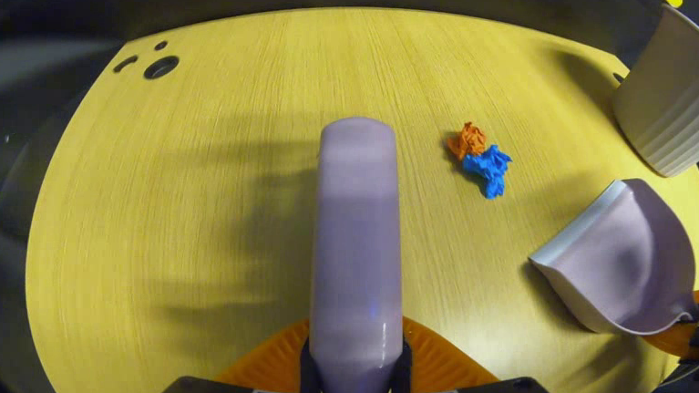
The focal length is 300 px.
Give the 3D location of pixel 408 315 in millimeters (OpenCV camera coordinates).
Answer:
(41, 94, 186)

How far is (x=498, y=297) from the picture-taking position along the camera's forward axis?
192mm

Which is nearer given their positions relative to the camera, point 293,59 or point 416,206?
point 416,206

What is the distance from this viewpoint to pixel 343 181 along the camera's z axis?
122 millimetres

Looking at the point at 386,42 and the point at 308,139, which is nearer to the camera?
the point at 308,139

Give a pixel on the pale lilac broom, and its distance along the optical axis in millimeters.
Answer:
[357,239], 112 millimeters

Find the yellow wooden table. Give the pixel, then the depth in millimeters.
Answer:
[207, 202], 214 millimeters

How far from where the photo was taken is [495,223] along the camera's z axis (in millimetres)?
220

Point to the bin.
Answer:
(681,98)

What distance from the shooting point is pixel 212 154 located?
234mm

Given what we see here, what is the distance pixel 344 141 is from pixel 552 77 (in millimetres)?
408

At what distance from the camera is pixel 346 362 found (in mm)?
92

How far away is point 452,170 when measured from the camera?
24.0 centimetres

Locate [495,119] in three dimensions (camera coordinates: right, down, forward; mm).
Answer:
(155, -91, 272)

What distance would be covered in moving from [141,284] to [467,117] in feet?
1.13

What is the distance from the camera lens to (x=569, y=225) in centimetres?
21.7

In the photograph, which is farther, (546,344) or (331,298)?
(546,344)

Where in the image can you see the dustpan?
[617,267]

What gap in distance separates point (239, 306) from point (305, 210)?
9.5 centimetres

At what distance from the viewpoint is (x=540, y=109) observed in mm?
287

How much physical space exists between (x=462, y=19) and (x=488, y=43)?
82 millimetres
